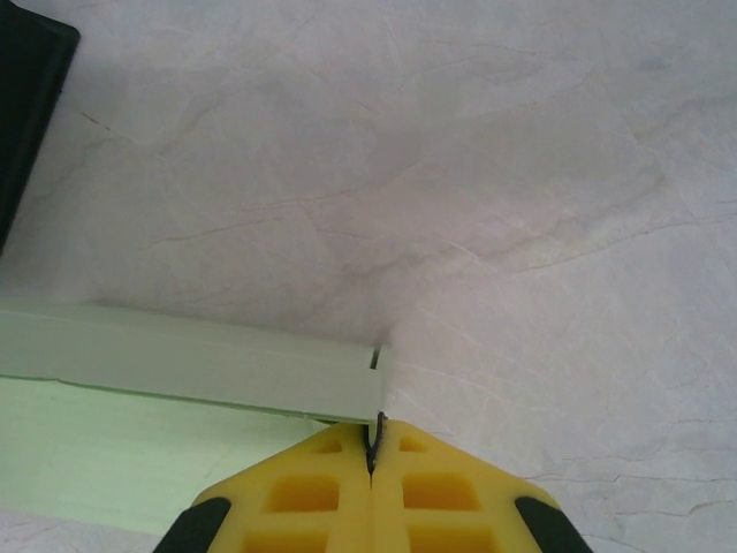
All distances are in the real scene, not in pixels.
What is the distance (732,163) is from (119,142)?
0.295 m

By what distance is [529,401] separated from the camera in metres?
0.211

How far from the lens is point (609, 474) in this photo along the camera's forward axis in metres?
0.207

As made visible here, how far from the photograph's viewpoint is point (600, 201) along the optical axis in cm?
20.9

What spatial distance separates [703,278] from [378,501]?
0.212 meters

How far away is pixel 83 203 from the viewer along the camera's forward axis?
23.0 centimetres

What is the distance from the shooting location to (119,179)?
0.229m

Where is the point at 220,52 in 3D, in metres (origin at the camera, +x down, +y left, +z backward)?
(-0.113, 0.072, -0.225)

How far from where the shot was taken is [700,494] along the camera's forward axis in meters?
0.204

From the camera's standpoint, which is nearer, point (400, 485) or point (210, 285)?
point (400, 485)

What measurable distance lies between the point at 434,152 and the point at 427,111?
0.020 metres

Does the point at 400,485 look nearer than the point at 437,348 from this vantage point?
Yes

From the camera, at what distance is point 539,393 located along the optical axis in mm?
210

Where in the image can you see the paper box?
[185, 363]

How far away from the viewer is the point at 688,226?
0.676 feet

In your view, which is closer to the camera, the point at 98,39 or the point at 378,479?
the point at 378,479

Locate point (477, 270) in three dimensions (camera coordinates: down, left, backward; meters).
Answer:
(-0.004, -0.054, -0.213)

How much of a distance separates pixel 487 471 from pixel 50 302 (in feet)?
0.795
